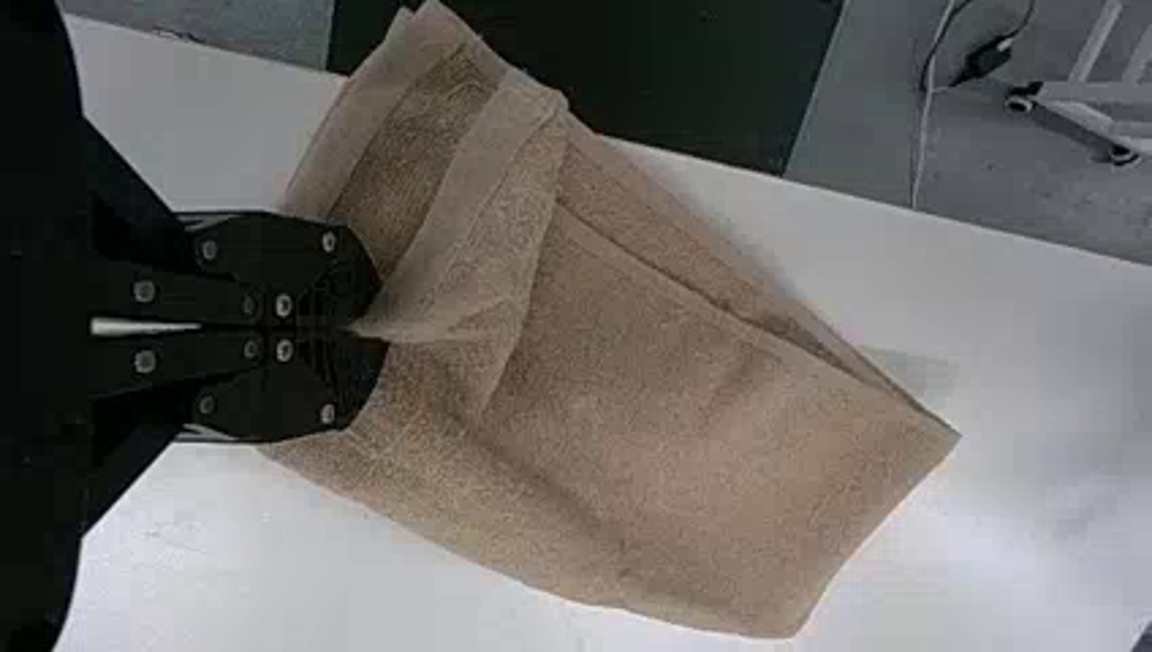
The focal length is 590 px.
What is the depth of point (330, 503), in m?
0.270
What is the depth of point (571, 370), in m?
0.273
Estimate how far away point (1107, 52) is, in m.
1.364
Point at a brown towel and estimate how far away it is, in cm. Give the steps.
Pixel: (628, 433)
Endpoints: (421, 533), (689, 215)
Span in the image = √((689 - 421)² + (533 - 215)²) = 416 px
Actual span ≈ 19.1 cm
Distance = focal length · actual span / span in the image = 590 · 19.1 / 416 = 27.1 cm
